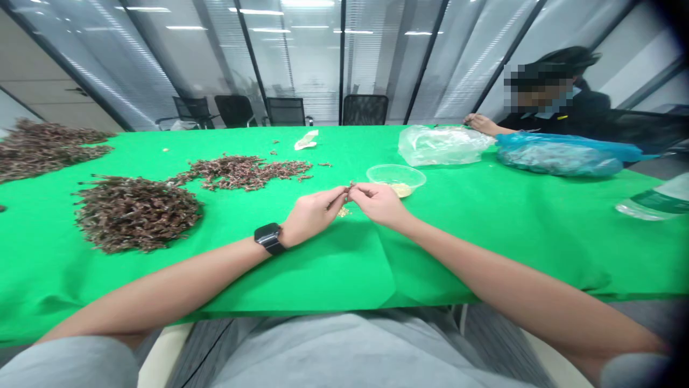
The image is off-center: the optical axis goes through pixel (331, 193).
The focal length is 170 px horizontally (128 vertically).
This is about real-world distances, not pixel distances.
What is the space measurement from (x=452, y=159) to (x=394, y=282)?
0.564m

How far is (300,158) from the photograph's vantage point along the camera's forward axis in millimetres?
650

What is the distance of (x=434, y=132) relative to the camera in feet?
1.732

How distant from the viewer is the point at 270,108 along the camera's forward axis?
209.9cm

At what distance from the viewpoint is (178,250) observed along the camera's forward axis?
0.996ft

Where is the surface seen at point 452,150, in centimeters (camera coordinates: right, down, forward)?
(38.6, -18.3, 54.0)

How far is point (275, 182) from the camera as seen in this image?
495 millimetres

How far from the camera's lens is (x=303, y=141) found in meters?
0.748

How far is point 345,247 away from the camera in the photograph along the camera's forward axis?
0.294 m

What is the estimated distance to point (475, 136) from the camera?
21.14 inches

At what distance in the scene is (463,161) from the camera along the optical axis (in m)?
0.589

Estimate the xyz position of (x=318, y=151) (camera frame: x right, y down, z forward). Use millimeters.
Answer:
(-52, -239, 719)

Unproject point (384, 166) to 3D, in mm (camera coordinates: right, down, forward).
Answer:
(137, -92, 434)

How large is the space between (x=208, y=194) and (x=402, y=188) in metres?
0.519
